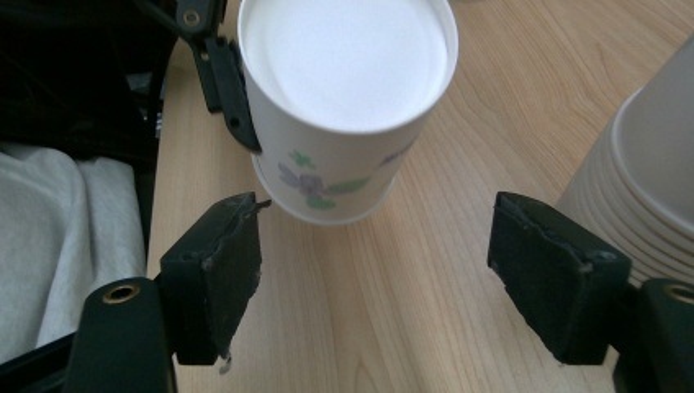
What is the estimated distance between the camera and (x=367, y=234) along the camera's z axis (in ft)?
0.72

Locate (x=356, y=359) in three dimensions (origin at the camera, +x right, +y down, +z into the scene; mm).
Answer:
(6, 84, 185)

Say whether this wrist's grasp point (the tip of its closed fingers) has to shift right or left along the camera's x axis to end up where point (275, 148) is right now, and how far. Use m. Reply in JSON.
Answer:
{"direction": "left", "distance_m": 0.030}

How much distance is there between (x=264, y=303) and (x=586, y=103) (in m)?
0.25

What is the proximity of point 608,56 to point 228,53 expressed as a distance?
27.2cm

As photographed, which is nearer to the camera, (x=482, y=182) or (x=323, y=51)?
(x=323, y=51)

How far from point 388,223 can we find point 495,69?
0.494ft

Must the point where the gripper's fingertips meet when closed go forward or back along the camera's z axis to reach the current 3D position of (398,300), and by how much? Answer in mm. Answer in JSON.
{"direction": "forward", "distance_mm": 84}

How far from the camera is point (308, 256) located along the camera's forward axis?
220 millimetres

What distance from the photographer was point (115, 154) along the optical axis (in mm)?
356

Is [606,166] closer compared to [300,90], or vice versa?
[300,90]

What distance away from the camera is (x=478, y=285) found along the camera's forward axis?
192 mm

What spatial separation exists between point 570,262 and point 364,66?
0.07m

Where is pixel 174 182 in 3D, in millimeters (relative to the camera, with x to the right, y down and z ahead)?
(-131, -11, 272)

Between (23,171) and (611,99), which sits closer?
(611,99)

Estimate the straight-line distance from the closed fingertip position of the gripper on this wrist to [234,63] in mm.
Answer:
72

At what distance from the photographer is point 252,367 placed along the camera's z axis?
0.632ft

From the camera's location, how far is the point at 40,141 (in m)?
0.29

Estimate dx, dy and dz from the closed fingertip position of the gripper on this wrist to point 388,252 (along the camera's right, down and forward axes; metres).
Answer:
(0.017, 0.025, 0.099)

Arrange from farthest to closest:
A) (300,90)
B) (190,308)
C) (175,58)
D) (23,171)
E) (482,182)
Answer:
(175,58) → (23,171) → (482,182) → (300,90) → (190,308)

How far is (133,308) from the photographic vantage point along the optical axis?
0.06 m

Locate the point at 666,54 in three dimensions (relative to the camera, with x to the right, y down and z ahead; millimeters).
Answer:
(224, -99, 246)

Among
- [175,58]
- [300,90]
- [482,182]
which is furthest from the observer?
[175,58]

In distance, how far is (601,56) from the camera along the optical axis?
0.26 meters

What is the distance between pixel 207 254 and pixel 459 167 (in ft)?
0.64

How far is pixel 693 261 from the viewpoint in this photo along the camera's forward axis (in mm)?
107

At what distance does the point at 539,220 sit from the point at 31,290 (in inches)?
11.33
